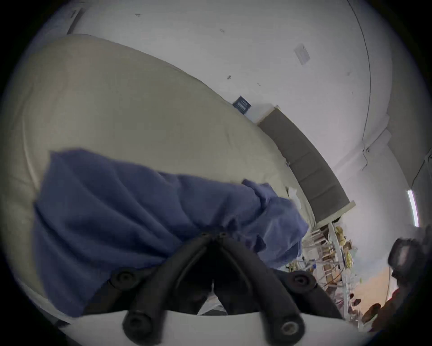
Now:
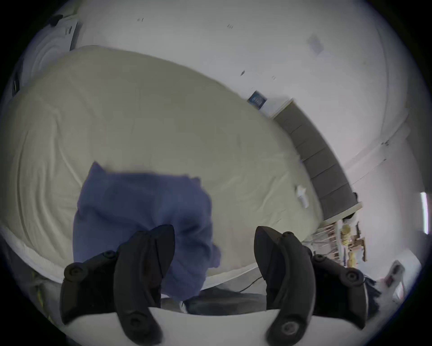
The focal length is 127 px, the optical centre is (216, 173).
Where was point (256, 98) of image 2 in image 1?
[241, 103]
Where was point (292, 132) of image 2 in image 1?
[277, 137]
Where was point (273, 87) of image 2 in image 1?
[258, 93]
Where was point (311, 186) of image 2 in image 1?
[300, 189]
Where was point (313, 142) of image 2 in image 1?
[299, 145]
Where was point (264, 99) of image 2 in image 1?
[249, 105]
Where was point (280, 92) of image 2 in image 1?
[264, 99]
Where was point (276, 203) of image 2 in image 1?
hidden
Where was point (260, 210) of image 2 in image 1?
hidden
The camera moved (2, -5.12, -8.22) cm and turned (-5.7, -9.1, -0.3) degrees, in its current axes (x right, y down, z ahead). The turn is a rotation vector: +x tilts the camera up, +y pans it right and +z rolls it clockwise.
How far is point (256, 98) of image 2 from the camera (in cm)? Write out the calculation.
Match in image 1: (241, 103)
Lens distortion: too large to triangulate
Depth by eye ≈ 114.4 cm
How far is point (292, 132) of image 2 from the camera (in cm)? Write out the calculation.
Match in image 1: (277, 137)
Lens distortion: too large to triangulate
Depth by eye ≈ 101.3 cm
